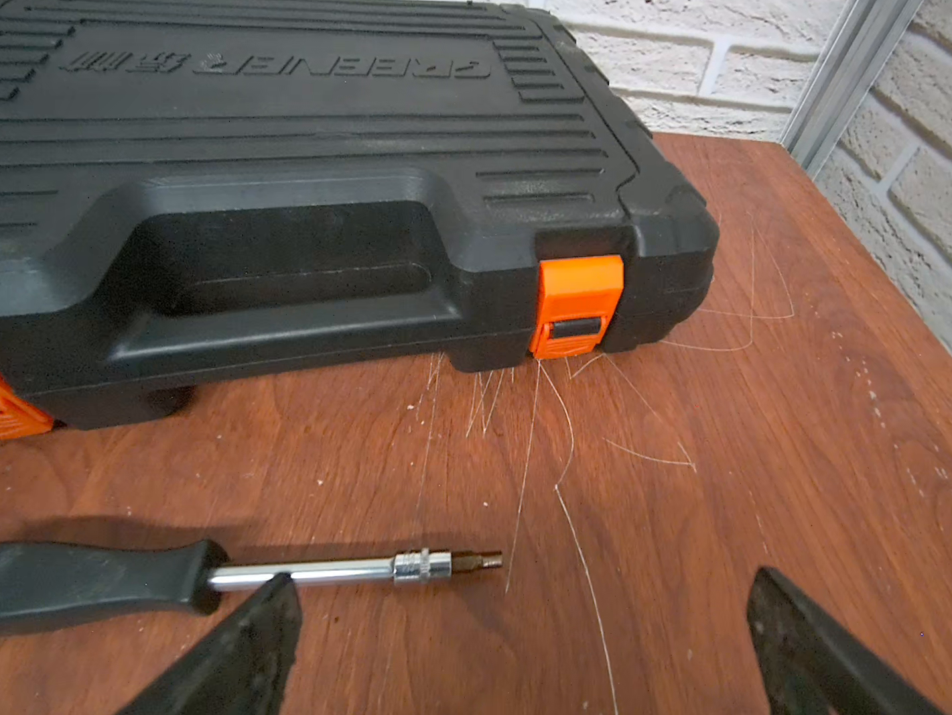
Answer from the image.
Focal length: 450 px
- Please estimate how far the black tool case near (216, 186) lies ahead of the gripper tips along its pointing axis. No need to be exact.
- Approx. 10 centimetres
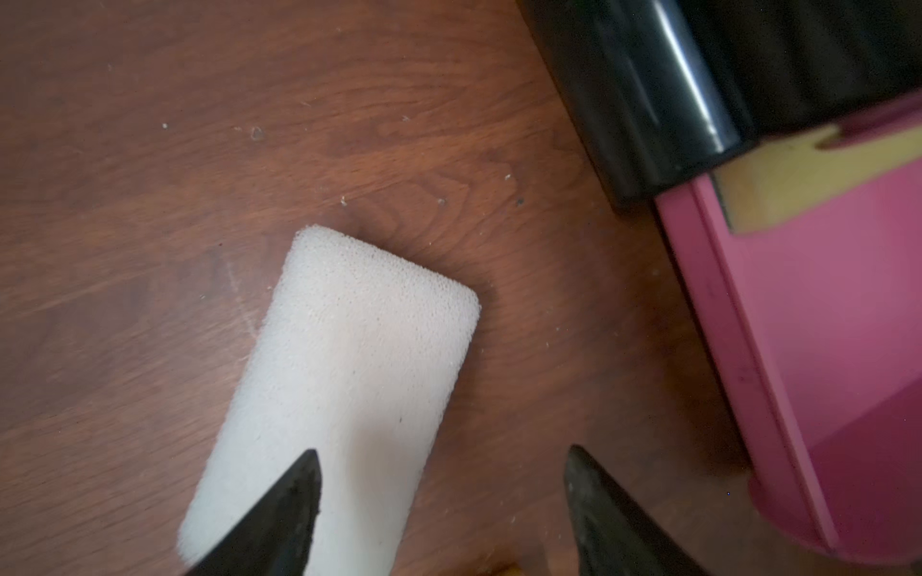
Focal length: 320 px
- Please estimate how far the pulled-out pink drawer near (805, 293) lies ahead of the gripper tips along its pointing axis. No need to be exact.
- Approx. 8 centimetres
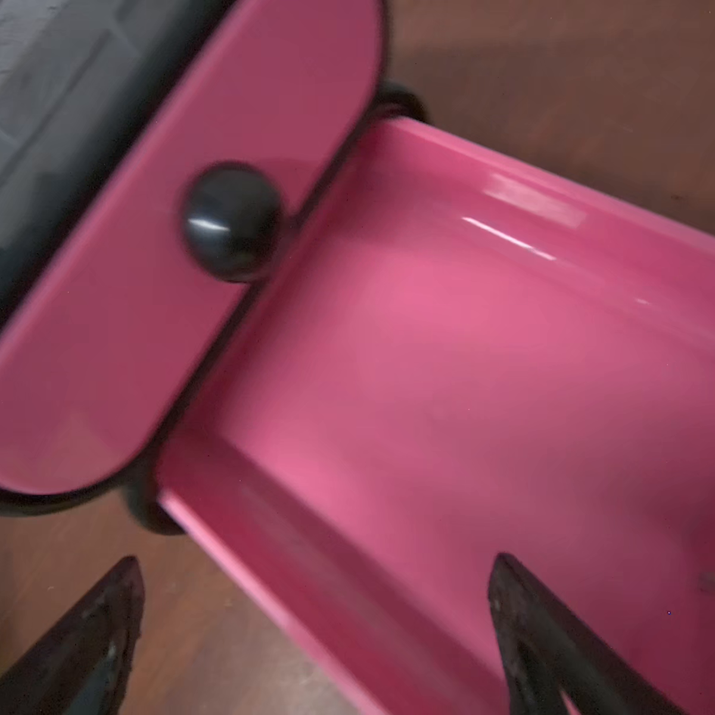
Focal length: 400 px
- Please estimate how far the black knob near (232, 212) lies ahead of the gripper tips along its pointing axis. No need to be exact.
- Approx. 5 centimetres
